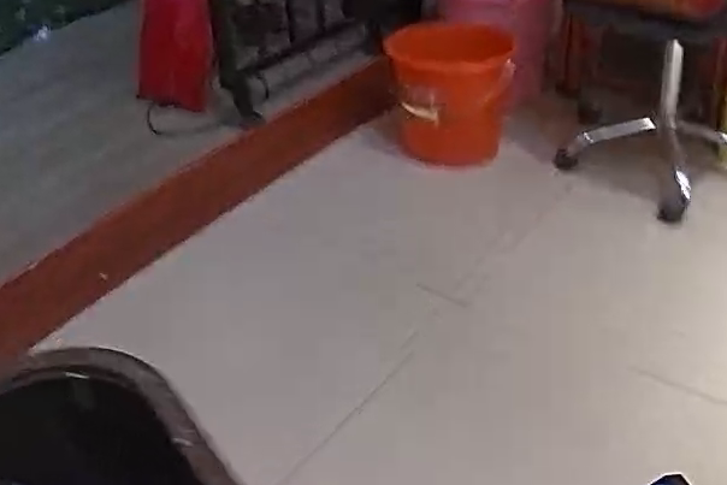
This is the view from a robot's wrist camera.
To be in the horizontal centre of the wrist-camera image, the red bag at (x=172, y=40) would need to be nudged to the right.
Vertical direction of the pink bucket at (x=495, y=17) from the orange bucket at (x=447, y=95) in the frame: up
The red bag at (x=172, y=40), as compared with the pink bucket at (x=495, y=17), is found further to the left in the image.
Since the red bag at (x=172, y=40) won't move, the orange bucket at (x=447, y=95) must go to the left in the image to meet it.
